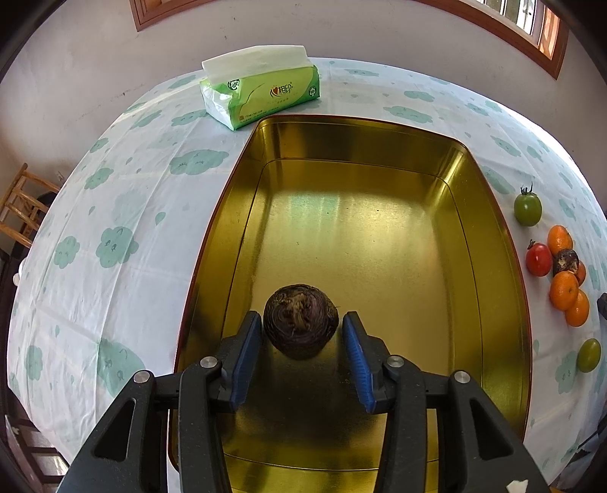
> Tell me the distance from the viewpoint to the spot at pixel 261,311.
14.0 centimetres from the camera.
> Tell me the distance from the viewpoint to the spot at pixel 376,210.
17.3 centimetres from the camera.
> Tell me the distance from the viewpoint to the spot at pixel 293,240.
16.3 centimetres from the camera.
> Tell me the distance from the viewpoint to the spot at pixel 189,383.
6.3 centimetres from the camera.
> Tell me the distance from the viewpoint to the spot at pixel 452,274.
14.6 centimetres from the camera.
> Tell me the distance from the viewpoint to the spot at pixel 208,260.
10.9 centimetres from the camera.
